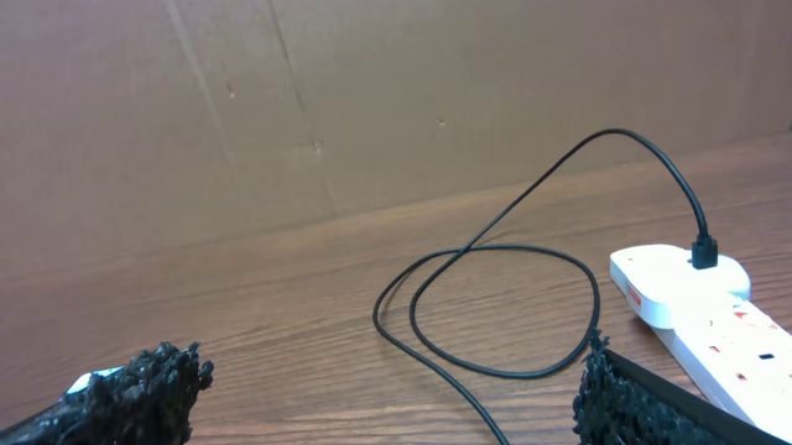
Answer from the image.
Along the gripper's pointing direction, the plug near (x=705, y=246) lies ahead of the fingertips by 0.17 m.
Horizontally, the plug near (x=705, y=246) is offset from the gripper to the right.
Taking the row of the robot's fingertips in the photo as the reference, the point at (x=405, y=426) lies below it.
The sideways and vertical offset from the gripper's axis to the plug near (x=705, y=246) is 0.21 m to the right and 0.06 m down.
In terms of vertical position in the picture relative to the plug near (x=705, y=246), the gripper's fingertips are further down.
